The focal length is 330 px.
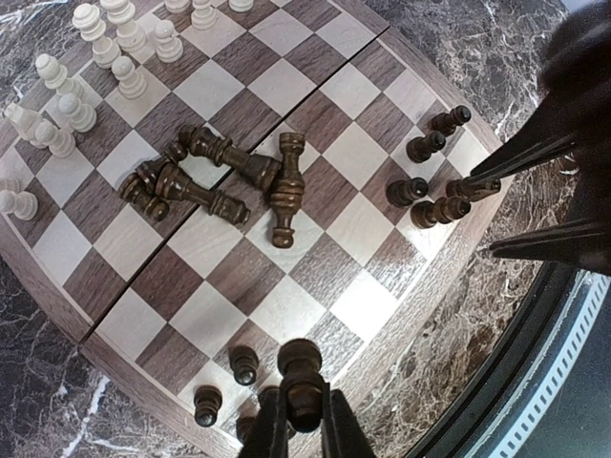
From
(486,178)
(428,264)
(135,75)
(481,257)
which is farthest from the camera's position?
(481,257)

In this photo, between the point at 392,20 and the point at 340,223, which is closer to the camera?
the point at 340,223

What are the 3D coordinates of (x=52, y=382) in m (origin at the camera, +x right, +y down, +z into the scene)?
(-0.166, 0.103, 0.162)

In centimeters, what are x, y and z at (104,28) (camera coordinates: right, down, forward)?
(-10.4, -10.9, 13.2)

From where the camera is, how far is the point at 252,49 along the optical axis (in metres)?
0.176

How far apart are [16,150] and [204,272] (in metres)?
0.145

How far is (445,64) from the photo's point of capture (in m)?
0.232

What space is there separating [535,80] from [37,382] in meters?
0.512

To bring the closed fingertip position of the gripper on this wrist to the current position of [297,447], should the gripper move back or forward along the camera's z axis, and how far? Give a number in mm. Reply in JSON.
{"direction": "back", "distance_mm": 32}

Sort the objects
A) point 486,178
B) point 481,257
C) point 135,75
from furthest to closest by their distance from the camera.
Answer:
point 481,257, point 135,75, point 486,178

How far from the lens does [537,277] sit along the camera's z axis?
9.25 inches

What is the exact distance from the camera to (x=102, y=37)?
0.452 feet

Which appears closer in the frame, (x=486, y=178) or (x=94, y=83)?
(x=486, y=178)

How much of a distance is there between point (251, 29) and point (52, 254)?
0.178 metres

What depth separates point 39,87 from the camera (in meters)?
0.151

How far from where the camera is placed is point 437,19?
237 mm

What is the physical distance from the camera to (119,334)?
0.497 ft

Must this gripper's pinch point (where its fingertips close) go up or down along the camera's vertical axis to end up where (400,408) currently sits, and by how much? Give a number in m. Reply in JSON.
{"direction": "down", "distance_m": 0.074}

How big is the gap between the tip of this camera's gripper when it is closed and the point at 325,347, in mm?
81

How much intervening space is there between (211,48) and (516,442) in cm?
41.0

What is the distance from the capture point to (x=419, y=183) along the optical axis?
0.160 meters

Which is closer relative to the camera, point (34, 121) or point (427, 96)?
point (34, 121)

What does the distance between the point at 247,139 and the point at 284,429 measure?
0.143 meters

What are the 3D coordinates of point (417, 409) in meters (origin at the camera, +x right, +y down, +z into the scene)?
(0.089, 0.132, 0.206)

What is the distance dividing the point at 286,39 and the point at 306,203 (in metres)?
0.105

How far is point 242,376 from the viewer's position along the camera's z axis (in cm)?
13.7

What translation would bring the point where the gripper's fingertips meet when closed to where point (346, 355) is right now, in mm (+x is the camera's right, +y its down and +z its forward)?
(25, 16, 82)
